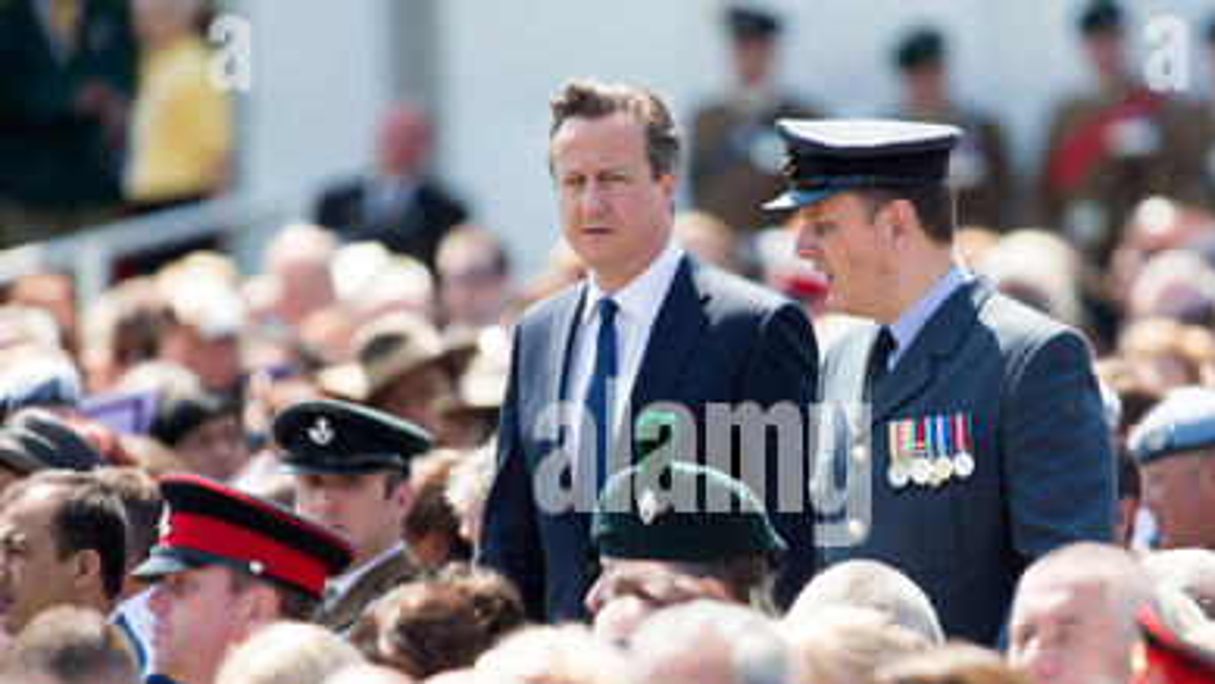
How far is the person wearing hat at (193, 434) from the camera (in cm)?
1687.5
